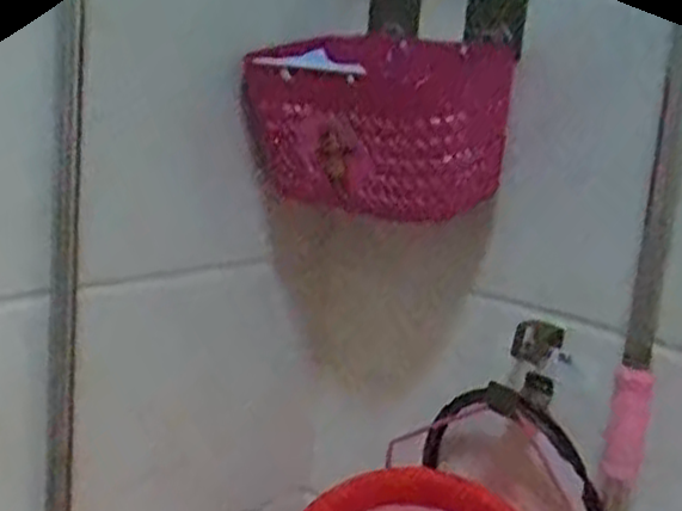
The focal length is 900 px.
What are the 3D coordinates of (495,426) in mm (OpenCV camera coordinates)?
(152, 169, 888)

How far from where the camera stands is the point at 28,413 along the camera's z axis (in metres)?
0.832

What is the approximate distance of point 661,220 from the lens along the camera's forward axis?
750 mm

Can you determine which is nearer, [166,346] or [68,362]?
[68,362]

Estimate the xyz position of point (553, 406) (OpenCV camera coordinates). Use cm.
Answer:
(20.3, 14.4, 86.3)

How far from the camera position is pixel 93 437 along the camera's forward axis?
46.49 inches

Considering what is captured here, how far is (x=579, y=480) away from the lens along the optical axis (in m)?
0.831

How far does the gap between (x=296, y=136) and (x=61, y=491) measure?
1.314ft

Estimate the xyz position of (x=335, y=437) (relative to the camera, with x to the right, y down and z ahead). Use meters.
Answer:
(-0.007, 0.217, 1.074)

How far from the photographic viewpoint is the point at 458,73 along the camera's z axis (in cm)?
95.0

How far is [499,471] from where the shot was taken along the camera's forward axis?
3.026 feet

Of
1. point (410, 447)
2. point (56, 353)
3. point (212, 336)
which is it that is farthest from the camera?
point (212, 336)

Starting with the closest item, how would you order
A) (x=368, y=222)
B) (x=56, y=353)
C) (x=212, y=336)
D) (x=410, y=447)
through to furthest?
(x=56, y=353) < (x=368, y=222) < (x=410, y=447) < (x=212, y=336)

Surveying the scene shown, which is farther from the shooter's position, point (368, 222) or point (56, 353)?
point (368, 222)

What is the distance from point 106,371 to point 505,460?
0.540m

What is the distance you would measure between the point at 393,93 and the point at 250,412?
436 millimetres

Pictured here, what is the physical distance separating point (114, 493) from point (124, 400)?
0.132 meters

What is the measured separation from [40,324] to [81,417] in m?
0.408

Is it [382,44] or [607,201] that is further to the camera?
[382,44]

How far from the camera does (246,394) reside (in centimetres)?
111.8

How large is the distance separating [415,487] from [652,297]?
28.6 centimetres

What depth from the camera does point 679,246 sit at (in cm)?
75.4

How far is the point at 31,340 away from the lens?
0.813 metres
